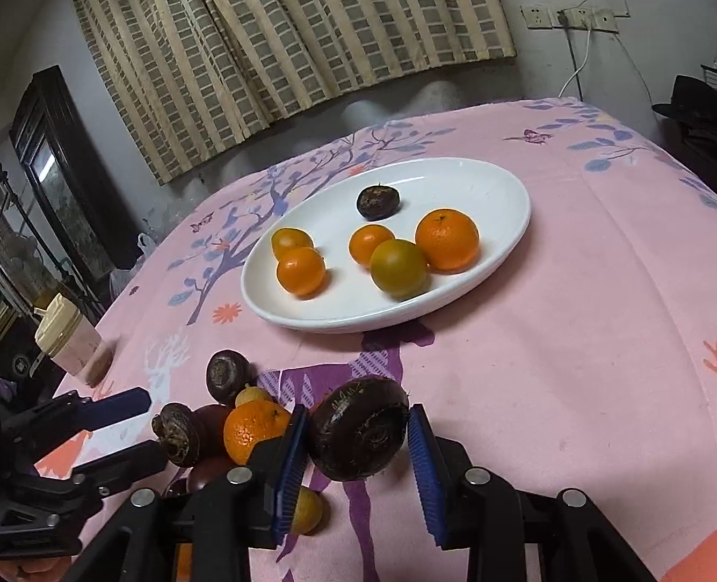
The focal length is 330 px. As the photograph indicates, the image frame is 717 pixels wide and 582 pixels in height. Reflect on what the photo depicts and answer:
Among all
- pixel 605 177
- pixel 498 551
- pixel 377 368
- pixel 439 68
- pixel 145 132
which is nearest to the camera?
pixel 498 551

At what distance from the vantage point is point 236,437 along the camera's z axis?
146 millimetres

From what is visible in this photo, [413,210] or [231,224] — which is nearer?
[413,210]

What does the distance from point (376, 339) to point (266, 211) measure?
1.211ft

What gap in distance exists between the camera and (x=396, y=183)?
363mm

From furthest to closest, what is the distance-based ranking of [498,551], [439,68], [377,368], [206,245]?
[439,68], [206,245], [377,368], [498,551]

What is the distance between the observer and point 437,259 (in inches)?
8.60

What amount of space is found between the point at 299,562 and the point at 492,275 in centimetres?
20.7

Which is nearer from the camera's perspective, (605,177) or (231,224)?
(605,177)

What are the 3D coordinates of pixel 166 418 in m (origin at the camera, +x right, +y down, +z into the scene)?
(-0.104, 0.066, 0.146)

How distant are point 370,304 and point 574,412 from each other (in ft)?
0.499

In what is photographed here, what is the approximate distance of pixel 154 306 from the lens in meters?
0.415

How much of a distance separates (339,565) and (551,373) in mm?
139

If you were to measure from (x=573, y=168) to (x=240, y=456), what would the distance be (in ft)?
1.251

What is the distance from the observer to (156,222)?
146.3 cm

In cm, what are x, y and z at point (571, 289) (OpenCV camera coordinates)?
(13.2, -0.5, 17.5)

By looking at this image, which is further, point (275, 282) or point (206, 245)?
point (206, 245)

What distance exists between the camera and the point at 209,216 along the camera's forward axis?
0.630 meters

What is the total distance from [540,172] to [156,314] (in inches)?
19.87

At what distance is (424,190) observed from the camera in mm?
338

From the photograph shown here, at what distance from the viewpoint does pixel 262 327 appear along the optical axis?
271 millimetres

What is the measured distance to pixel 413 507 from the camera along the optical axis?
12.4 cm

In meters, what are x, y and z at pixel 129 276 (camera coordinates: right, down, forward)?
(-0.955, -0.091, 1.142)
